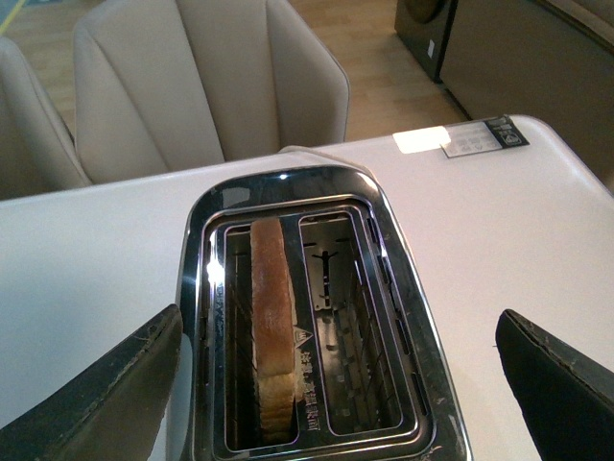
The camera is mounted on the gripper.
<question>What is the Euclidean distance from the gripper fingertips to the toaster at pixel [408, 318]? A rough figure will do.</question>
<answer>about 133 millimetres</answer>
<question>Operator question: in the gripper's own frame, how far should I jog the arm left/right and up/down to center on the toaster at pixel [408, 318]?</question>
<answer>50 millimetres to the right and 83 millimetres down</answer>
